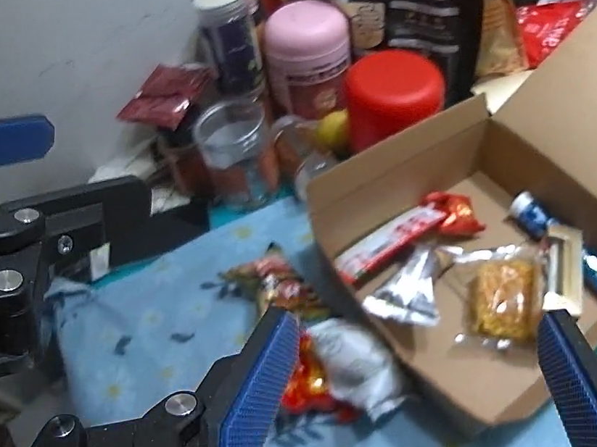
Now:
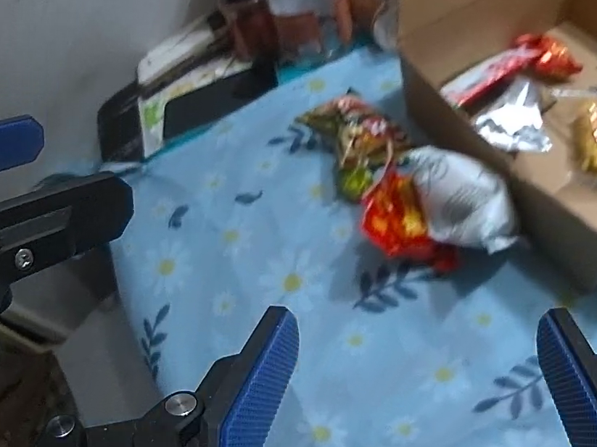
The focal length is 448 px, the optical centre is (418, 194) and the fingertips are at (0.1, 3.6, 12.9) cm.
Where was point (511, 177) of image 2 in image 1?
[397, 355]
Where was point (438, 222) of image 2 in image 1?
[337, 383]
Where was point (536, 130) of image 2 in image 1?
[428, 303]
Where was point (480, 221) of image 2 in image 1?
[368, 392]
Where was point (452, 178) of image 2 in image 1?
[347, 353]
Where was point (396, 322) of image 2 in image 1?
out of view
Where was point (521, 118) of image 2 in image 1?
[416, 290]
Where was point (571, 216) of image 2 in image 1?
[444, 394]
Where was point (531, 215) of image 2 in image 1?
[417, 380]
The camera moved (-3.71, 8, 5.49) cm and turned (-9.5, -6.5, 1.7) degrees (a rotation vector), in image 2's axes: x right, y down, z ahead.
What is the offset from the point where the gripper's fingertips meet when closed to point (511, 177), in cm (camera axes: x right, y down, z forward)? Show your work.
Match in image 1: (397, 355)
Lens distortion: too large to triangulate
Depth by eye ≈ 29.5 cm
Right of the camera ≈ 6.3 cm
Down from the camera ≈ -1.2 cm
From the fingertips = (right, down, depth) - fingertips = (6.3, -1.2, 29.5) - (0.1, 3.6, 12.9) = (6.2, -4.8, 16.6) cm
Would closing now pinch that exact spot? no
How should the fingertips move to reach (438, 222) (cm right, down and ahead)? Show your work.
Match in image 1: (337, 383)
Lens distortion: too large to triangulate
Depth by eye ≈ 31.6 cm
Right of the camera = (x - centre x) * depth / focal length = (438 - 418) * 31.6 / 448 = 1.4 cm
Down from the camera = (y - centre y) * depth / focal length = (222 - 194) * 31.6 / 448 = 2.0 cm
From the fingertips = (right, down, depth) - fingertips = (1.4, 2.0, 31.6) - (0.1, 3.6, 12.9) = (1.3, -1.6, 18.7) cm
Would closing now pinch that exact spot? no
